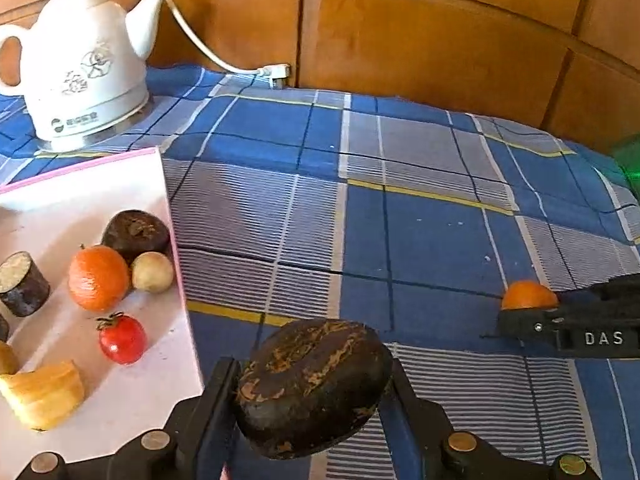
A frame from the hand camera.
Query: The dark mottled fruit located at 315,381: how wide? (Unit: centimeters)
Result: 4.4
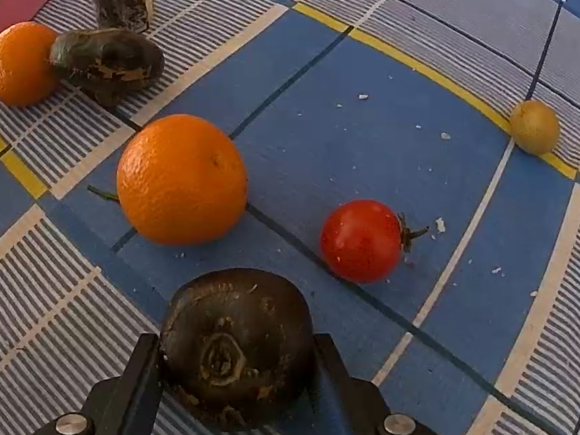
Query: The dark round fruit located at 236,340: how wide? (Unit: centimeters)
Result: 4.1
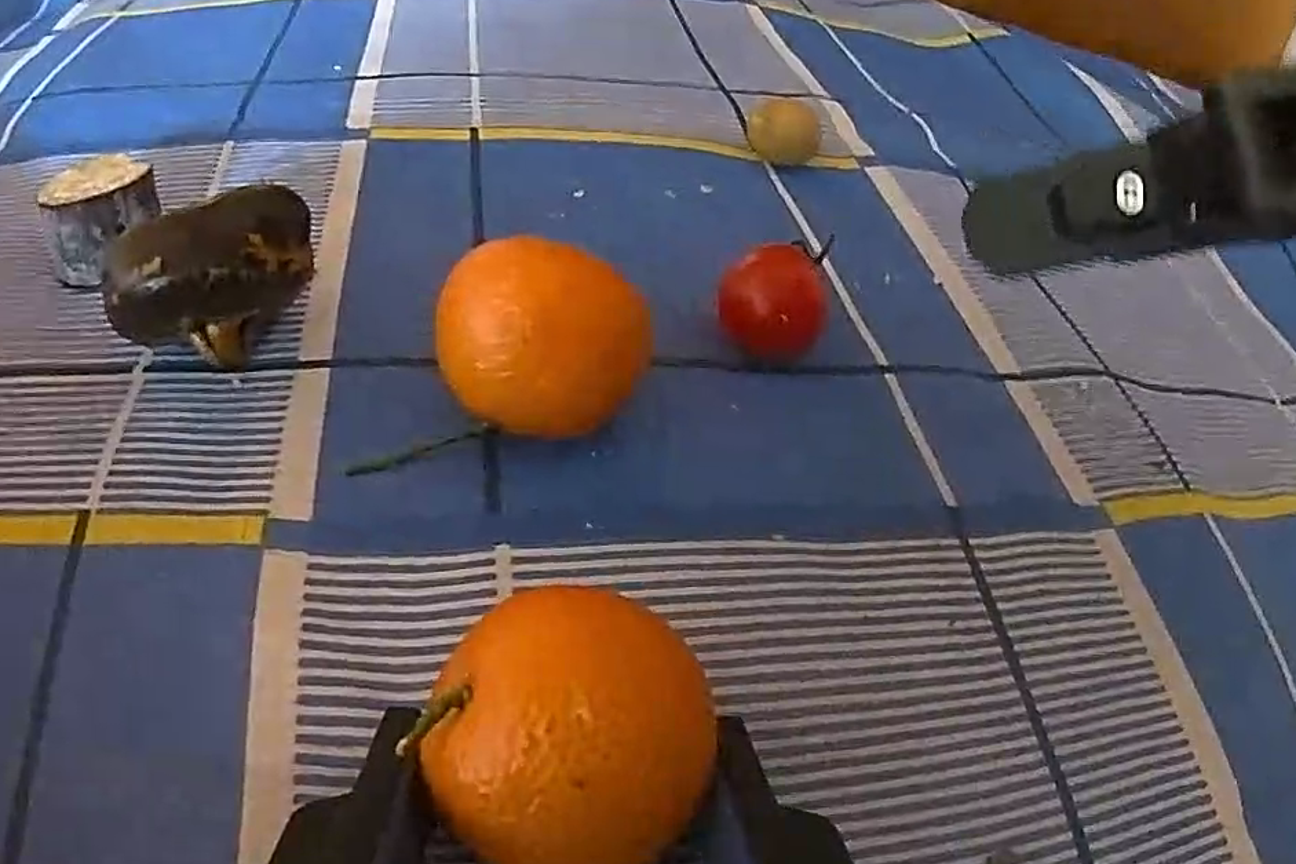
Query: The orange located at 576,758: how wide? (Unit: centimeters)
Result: 3.5
